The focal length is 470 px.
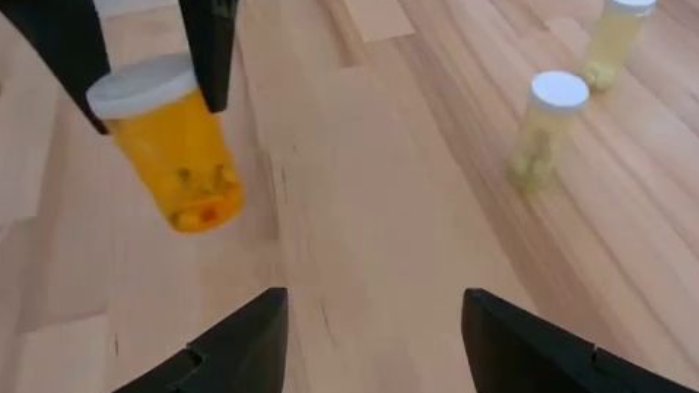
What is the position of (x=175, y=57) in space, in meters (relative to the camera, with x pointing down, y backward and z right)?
(-0.057, -0.196, -0.072)

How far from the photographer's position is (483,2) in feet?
1.312

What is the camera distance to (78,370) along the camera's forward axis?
0.213m

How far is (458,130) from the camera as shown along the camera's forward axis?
0.998ft

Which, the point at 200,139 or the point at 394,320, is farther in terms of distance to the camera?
the point at 394,320

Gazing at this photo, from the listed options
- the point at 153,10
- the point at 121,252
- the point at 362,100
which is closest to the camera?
the point at 121,252

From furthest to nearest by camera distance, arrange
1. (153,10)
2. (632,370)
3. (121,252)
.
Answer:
(153,10) → (121,252) → (632,370)

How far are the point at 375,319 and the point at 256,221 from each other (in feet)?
0.292

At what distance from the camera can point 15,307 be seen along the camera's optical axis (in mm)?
236

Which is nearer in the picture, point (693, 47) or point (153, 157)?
point (153, 157)

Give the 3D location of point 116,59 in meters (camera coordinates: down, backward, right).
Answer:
(-0.108, -0.377, -0.186)

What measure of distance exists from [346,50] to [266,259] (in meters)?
0.191

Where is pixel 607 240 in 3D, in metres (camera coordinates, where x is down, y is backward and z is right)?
(0.023, -0.246, 0.134)

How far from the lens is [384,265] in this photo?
243mm

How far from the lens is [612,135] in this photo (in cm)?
29.5

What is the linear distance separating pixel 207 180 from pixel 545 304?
166 millimetres

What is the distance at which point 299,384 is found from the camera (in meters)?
0.205

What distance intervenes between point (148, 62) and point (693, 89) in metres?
0.332

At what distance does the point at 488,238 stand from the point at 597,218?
0.201ft

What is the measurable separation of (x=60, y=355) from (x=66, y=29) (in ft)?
0.483

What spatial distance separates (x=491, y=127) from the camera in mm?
305

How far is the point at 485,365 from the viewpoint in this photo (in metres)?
0.093

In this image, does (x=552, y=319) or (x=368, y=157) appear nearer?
(x=552, y=319)
